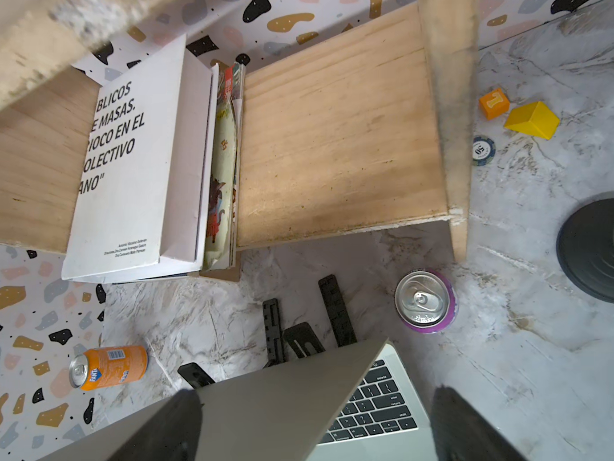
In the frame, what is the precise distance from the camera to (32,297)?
0.669m

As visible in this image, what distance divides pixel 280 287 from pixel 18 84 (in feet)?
1.455

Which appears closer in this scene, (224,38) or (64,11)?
(64,11)

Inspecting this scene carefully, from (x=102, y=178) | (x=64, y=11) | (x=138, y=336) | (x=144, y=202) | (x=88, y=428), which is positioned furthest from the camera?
(x=88, y=428)

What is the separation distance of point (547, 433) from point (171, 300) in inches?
25.18

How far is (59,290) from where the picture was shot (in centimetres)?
71.5

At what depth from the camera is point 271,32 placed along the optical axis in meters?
0.438

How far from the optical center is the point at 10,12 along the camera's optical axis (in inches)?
3.54

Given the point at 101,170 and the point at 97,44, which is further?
the point at 101,170

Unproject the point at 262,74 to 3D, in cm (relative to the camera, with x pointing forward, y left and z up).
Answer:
(35.0, 5.1, 16.8)

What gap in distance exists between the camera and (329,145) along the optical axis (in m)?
0.283

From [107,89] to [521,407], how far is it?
23.55 inches

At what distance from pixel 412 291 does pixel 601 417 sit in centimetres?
23.7

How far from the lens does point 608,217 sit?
0.327 m

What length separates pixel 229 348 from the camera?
543 millimetres

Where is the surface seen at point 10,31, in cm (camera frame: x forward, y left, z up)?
(8.7, 8.3, 5.2)

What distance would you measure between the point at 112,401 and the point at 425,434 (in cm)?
64.7

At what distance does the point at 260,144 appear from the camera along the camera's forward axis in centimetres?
32.4

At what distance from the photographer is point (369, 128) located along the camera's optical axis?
10.56 inches

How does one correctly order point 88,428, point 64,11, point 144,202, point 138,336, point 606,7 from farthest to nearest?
point 88,428
point 138,336
point 606,7
point 144,202
point 64,11

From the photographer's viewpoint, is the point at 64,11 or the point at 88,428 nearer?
the point at 64,11

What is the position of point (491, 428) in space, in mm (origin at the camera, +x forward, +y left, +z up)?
(73, -46, -46)

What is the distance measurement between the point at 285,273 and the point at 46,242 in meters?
0.314
